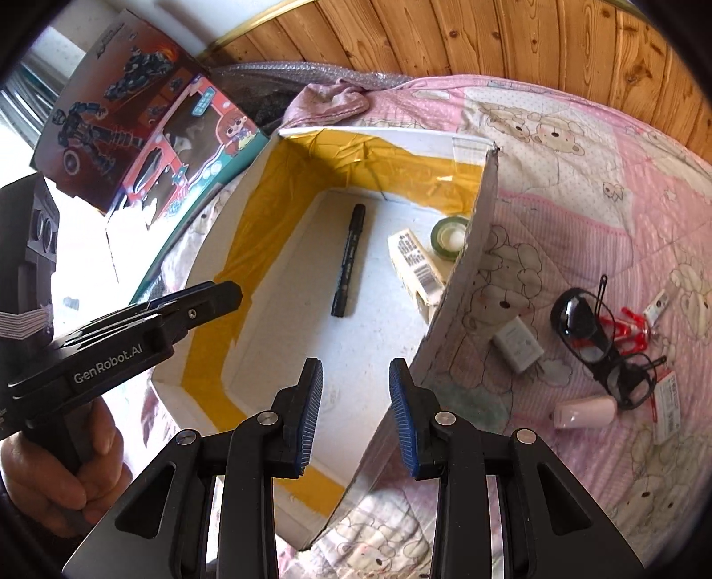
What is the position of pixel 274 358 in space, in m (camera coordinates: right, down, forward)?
(-0.092, 0.075, 0.309)

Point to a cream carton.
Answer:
[416,262]

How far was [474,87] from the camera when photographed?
0.31 m

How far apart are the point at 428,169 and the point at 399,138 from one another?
0.130 feet

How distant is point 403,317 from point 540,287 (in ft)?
0.46

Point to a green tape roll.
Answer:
[450,234]

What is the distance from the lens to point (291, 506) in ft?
0.52

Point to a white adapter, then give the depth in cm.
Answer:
(519, 343), 19.8 cm

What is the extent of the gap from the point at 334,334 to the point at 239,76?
0.58 metres

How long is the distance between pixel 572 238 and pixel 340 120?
1.283 ft

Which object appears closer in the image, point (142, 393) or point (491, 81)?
point (491, 81)

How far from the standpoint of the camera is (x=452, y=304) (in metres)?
0.16

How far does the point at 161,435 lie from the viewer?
0.35m

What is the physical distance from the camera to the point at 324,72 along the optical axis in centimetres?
39.0

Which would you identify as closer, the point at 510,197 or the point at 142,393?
the point at 510,197

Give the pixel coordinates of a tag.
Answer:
(668,408)

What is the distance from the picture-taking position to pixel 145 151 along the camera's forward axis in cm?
43.0

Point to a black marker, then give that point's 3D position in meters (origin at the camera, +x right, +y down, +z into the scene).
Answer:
[349,265], at (-0.003, -0.033, 0.301)

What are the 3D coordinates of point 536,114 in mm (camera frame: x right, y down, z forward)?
(267, -262, 266)

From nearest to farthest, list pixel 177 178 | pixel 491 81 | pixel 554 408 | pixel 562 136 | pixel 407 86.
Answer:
pixel 554 408, pixel 562 136, pixel 491 81, pixel 407 86, pixel 177 178

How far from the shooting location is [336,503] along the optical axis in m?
0.19

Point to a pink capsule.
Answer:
(585,412)

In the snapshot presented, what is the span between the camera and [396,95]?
37.9 cm
